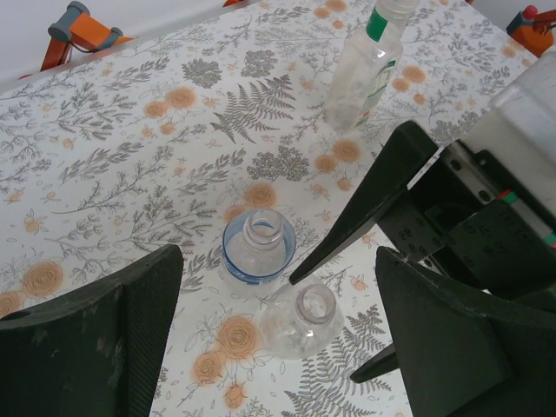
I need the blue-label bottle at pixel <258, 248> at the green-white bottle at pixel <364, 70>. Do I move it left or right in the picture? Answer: right
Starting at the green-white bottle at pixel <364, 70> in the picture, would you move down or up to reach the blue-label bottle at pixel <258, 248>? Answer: down
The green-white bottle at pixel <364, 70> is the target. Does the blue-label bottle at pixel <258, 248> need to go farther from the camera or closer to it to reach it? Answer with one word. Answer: farther
